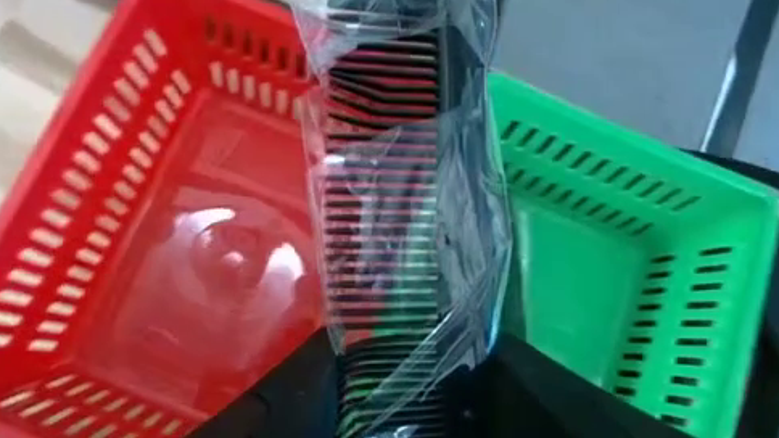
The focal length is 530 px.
The lateral move that lines the hand up with the red bin at x=86, y=287 is 11 centimeters to the left.
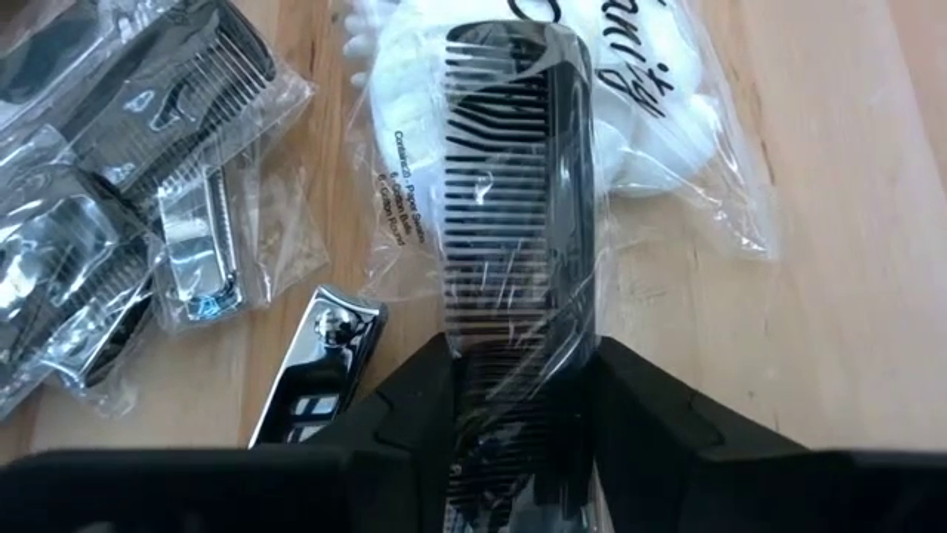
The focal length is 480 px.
The lateral move that lines the hand up with the white packet is 3 centimeters to the right.
